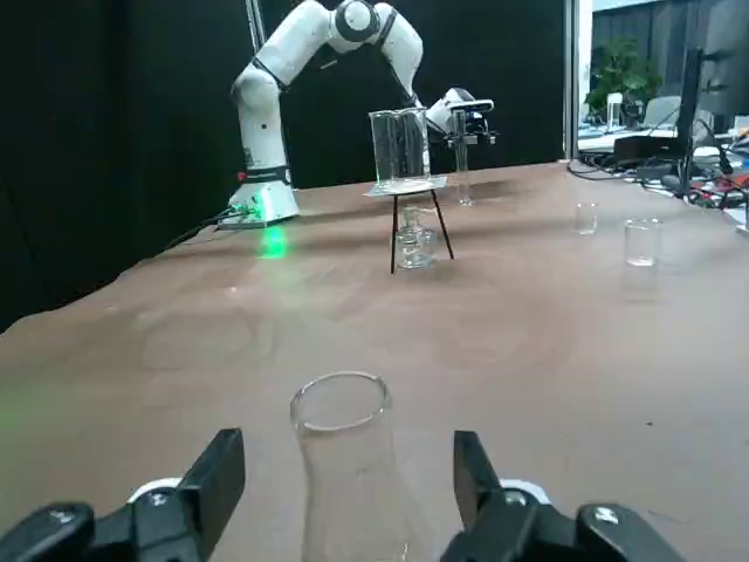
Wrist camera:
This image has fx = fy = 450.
**How far in front of the tool tip does the flask near x=343, y=468 sit along the gripper's pointing direction, ignoring sideways offset, in millimeters? No need to be exact. Don't use digits.**
twenty-six millimetres

**Before grasping the flask near x=343, y=468, what lateral and vertical alignment move is needed, in millimeters? No need to be exact. Don't use digits.**
five millimetres to the left and twenty-four millimetres down

